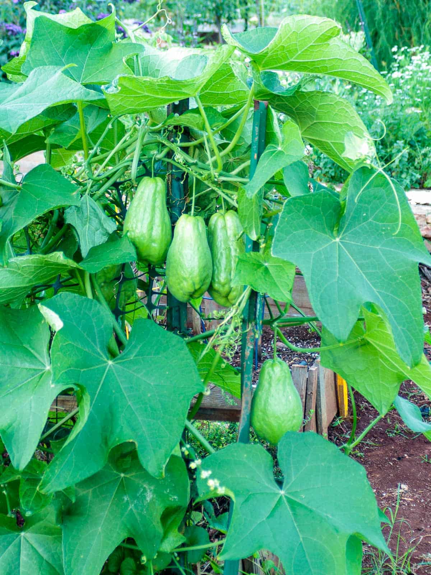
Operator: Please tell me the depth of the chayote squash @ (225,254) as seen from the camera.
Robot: 118.1 cm
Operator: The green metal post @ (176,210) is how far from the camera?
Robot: 127.3 cm
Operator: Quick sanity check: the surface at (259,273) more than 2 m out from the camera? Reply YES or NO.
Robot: NO
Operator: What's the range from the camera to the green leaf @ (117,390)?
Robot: 108.8 cm
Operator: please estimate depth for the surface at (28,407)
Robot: 110.5 cm
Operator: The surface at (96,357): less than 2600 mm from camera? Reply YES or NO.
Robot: YES
